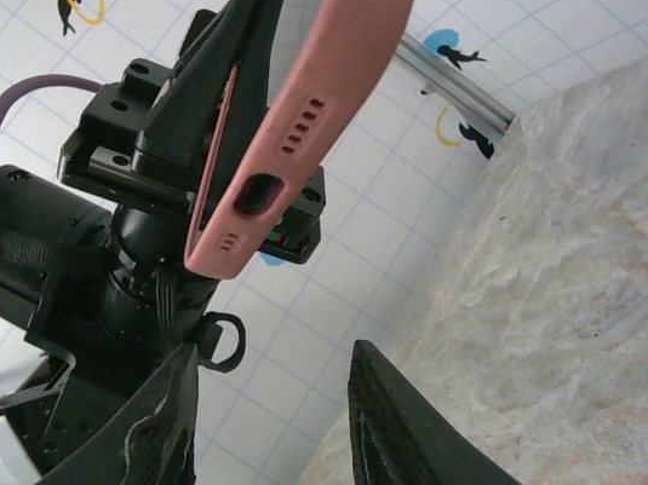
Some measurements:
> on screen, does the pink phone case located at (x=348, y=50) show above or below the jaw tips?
Above
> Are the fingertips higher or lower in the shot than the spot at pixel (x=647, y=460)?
Higher
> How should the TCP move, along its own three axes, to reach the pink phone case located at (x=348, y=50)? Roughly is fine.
Right 1cm, up 6cm and back 1cm
